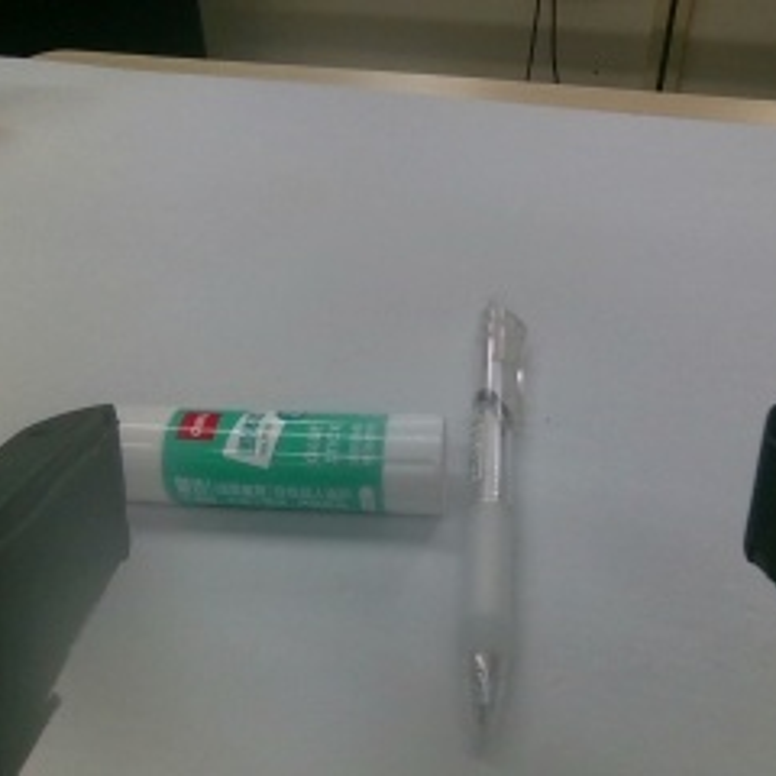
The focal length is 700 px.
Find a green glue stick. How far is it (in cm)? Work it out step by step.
Pixel: (250, 460)
Edges: (279, 510), (282, 413)
Apparent size = √((282 − 279)² + (510 − 413)²) = 97 px
Real size ≈ 2.5 cm
Depth = focal length × real size ÷ apparent size = 700 × 2.5 ÷ 97 = 18.0 cm
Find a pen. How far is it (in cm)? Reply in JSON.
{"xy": [499, 409], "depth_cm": 20.8}
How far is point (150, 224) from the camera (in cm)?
32.5
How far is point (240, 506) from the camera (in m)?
0.185
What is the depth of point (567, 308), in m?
0.246
